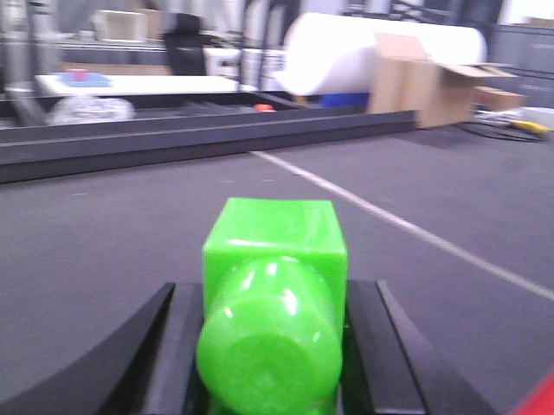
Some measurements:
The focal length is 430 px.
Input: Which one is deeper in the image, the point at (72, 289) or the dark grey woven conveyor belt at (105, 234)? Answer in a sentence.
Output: For the dark grey woven conveyor belt at (105, 234) versus the point at (72, 289), the deeper object is the dark grey woven conveyor belt at (105, 234).
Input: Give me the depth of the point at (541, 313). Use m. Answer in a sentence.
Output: The point at (541, 313) sits 0.607 m from the camera.
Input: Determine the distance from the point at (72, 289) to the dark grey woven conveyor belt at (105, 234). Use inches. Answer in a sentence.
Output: The segment joining the point at (72, 289) and the dark grey woven conveyor belt at (105, 234) has a length of 5.4 in.
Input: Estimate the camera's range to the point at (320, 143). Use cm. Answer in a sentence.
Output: The point at (320, 143) lies at roughly 133.3 cm from the camera.
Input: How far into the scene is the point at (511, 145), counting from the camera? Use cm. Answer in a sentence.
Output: From the viewpoint of this photo, the point at (511, 145) is 154.5 cm away.
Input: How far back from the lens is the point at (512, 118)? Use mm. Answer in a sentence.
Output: In camera coordinates, the point at (512, 118) has a depth of 1939 mm.
